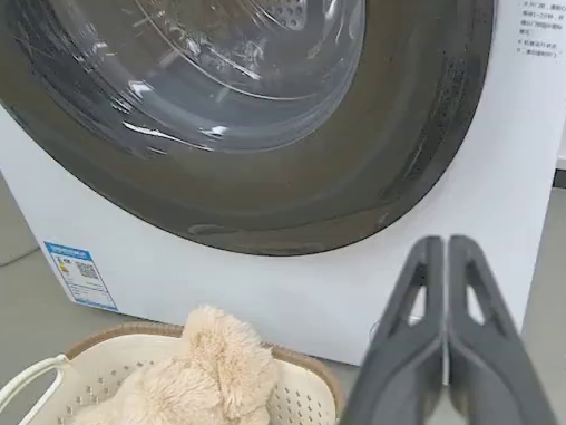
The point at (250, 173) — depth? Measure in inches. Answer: 20.6 inches.
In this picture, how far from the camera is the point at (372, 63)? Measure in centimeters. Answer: 39.7 centimeters.
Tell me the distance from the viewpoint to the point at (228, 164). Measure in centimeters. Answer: 53.4 centimeters.
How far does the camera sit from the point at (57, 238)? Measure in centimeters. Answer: 76.5 centimeters.
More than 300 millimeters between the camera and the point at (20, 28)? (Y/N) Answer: Y.
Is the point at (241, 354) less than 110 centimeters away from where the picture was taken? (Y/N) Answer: Y.
